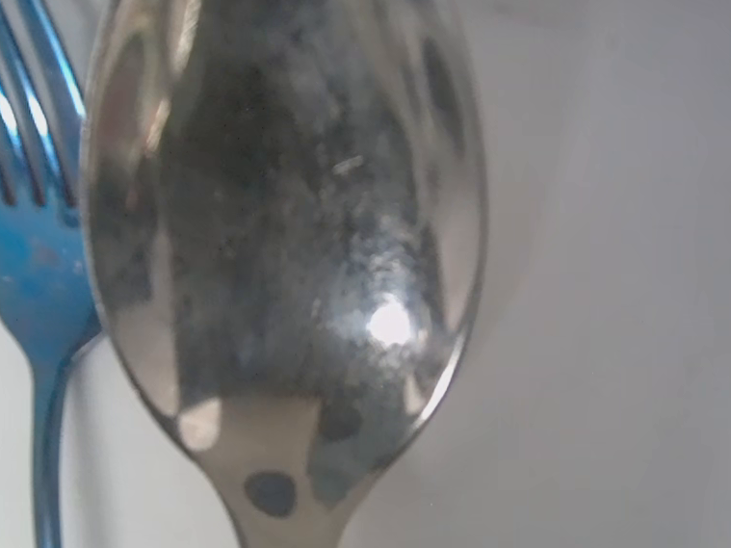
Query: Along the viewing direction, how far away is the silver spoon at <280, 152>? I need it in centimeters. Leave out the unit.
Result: 7.1
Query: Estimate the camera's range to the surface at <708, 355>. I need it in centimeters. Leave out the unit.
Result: 7.9
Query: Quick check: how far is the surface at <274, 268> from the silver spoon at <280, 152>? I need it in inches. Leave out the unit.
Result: 0.5
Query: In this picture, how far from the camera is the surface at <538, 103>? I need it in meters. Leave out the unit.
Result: 0.078
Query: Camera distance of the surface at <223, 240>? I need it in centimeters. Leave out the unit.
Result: 7.3
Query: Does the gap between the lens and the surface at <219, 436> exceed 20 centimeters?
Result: no
